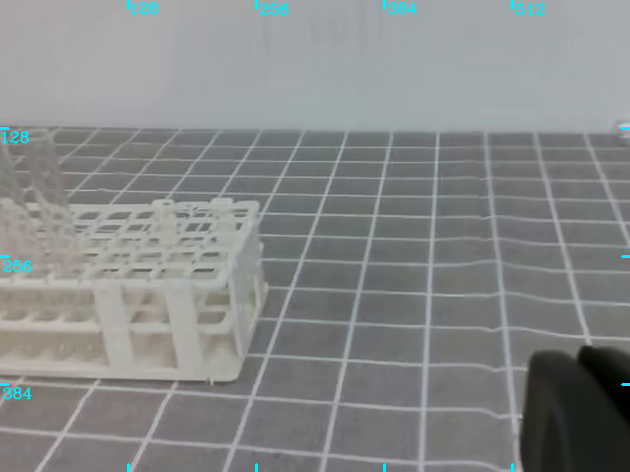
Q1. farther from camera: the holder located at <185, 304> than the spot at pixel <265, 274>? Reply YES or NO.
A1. NO

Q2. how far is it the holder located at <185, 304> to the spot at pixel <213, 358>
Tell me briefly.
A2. Straight line: 4.3 centimetres.

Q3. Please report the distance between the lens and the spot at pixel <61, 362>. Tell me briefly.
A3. Somewhere near 43.3 centimetres.

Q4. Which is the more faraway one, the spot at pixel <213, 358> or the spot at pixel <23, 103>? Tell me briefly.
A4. I'd go with the spot at pixel <23, 103>.

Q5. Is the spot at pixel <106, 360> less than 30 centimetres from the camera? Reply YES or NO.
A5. NO

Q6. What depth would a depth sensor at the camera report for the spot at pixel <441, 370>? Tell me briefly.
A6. It's 42.6 centimetres away.

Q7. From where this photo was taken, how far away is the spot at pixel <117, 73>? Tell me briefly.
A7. I'd say 83.4 centimetres.

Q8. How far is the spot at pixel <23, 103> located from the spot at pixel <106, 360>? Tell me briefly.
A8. My estimate is 55.3 centimetres.

